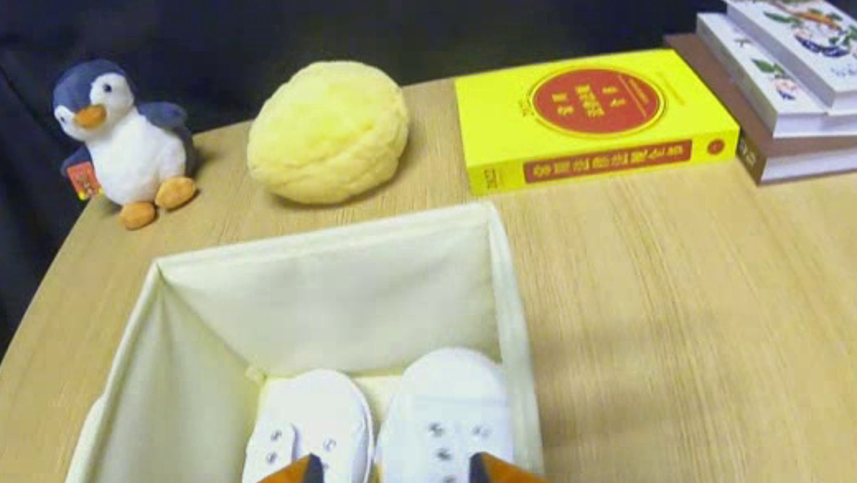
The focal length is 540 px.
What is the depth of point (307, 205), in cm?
57.1
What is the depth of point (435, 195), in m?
0.52
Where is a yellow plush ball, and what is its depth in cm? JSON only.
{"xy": [328, 129], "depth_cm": 48.4}
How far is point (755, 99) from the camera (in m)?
0.43
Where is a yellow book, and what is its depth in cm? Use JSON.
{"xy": [584, 117], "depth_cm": 49.1}
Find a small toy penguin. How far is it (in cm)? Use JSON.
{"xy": [137, 162], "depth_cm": 60.1}
